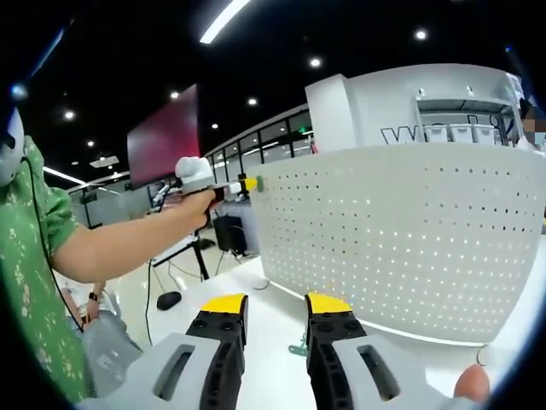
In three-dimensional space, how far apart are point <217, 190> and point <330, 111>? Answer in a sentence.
The distance of point <217, 190> from point <330, 111> is about 2624 mm.

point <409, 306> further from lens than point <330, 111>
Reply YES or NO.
NO

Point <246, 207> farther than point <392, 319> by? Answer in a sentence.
Point <246, 207> sits deeper in the scene than point <392, 319>, by 2281 mm.

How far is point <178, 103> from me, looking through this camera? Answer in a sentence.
Point <178, 103> appears at a camera distance of 572 mm.

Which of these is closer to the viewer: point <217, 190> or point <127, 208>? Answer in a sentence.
Between point <127, 208> and point <217, 190>, the nearer to the camera turns out to be point <217, 190>.

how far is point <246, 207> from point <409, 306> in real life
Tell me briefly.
Straight-line distance, point <409, 306> to point <246, 207>: 2418 mm.

